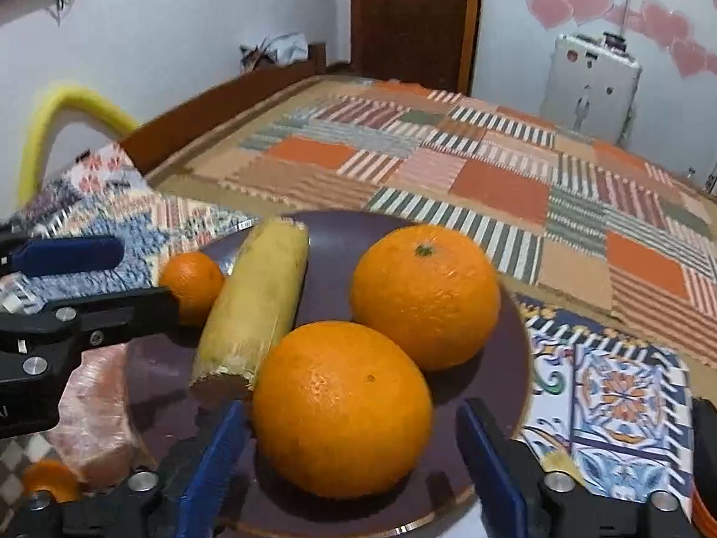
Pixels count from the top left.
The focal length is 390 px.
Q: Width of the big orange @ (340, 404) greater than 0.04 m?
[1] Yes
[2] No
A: [1] Yes
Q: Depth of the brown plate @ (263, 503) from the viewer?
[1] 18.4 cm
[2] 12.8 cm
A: [2] 12.8 cm
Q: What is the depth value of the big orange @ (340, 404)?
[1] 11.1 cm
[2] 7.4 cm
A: [1] 11.1 cm
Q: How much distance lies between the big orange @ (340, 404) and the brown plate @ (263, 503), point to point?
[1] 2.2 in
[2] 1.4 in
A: [1] 2.2 in
